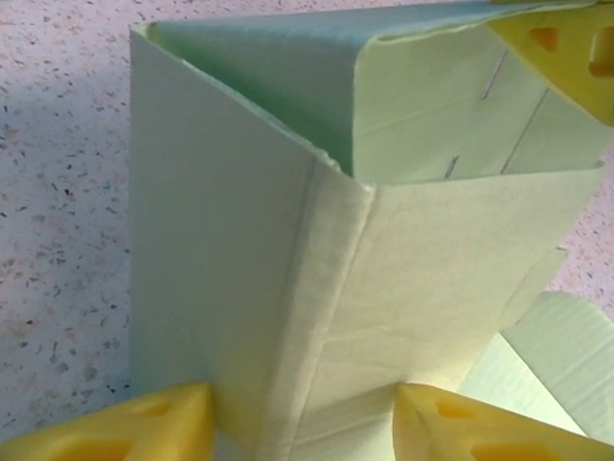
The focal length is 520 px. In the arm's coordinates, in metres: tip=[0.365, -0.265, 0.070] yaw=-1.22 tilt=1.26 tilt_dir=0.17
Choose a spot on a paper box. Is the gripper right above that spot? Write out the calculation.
Paper box: pixel (356, 192)
Going straight down, the gripper lands at: (303, 410)
Gap right in the image ≈ -0.017 m (measured in the arm's xy plane; from this camera angle, the point appears right of the landing spot)
Gap up in the image ≈ 0.007 m
Image right, in the arm's axes = (cos(yaw), sin(yaw)) = (cos(-1.22), sin(-1.22)) = (0.344, -0.939)
Image up, in the arm's axes = (-sin(yaw), cos(yaw)) = (0.939, 0.344)
Move = gap right × image right + gap up × image up = -0.017 × (0.344, -0.939) + 0.007 × (0.939, 0.344) = (0.001, 0.018) m
New position = tip + move = (0.365, -0.265) + (0.001, 0.018) = (0.366, -0.247) m
Distance to move = √(0.001² + 0.018²) = 0.018 m
Lined up (within 0.02 m)? 0.018 < 0.02, so yes
